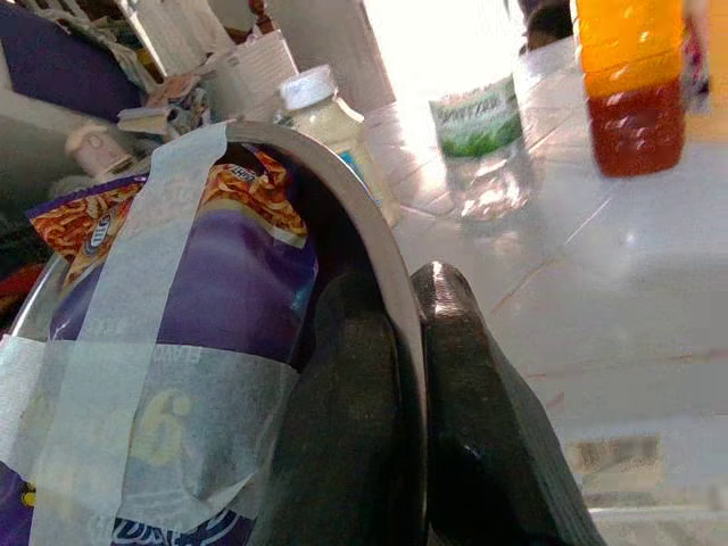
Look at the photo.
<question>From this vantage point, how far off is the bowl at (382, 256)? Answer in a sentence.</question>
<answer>The z-distance from the camera to the bowl at (382, 256) is 0.083 m.</answer>
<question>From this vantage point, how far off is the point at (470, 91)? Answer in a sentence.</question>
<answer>The z-distance from the camera to the point at (470, 91) is 0.298 m.</answer>
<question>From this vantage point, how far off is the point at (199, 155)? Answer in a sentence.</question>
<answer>The z-distance from the camera to the point at (199, 155) is 0.124 m.</answer>
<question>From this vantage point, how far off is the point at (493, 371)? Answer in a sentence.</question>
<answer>The z-distance from the camera to the point at (493, 371) is 0.061 m.</answer>
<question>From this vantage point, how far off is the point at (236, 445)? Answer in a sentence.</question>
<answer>The z-distance from the camera to the point at (236, 445) is 0.089 m.</answer>
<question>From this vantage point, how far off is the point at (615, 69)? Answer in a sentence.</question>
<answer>The z-distance from the camera to the point at (615, 69) is 0.286 m.</answer>
